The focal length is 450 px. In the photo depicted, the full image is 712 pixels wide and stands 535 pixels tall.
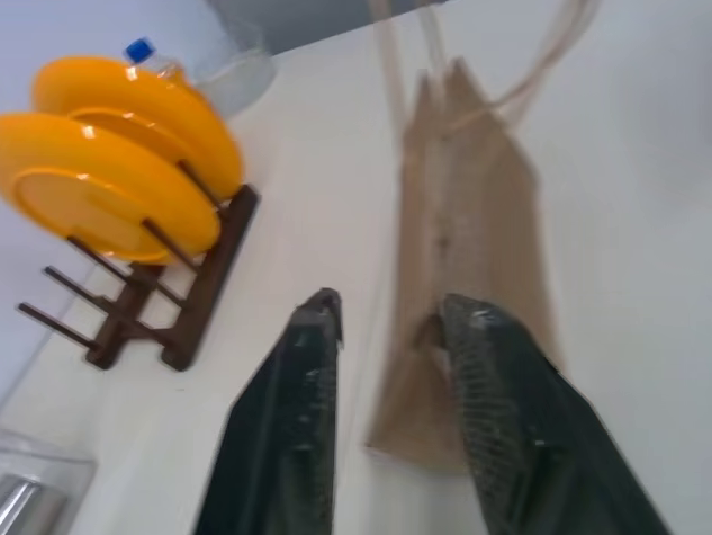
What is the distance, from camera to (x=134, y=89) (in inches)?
14.14

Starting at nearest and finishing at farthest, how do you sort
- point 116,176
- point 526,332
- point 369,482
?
point 526,332
point 369,482
point 116,176

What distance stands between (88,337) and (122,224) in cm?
14.0

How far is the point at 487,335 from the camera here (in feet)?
0.248

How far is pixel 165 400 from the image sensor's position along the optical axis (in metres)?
0.359

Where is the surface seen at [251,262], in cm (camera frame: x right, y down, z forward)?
(-9.8, -0.4, 41.7)

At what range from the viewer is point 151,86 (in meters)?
0.362

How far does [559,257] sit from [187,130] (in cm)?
32.0

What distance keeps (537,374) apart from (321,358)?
0.111 feet

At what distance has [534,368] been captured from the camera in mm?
69

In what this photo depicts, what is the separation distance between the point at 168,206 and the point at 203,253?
71 millimetres

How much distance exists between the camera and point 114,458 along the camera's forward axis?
34.5 centimetres

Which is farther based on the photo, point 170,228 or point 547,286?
point 170,228

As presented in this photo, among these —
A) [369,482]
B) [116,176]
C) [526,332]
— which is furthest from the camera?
[116,176]

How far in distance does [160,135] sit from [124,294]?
0.159 meters

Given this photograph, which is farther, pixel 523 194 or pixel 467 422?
pixel 523 194

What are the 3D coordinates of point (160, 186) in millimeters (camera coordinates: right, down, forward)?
(-153, -63, 347)

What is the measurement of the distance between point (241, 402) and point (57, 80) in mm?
406

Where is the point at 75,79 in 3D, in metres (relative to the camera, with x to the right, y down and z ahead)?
(-0.226, -0.152, 0.355)

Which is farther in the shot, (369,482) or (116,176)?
(116,176)

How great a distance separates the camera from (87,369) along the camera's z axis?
420 millimetres

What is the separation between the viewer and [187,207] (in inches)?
14.65

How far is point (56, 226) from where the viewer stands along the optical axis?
41.0 centimetres
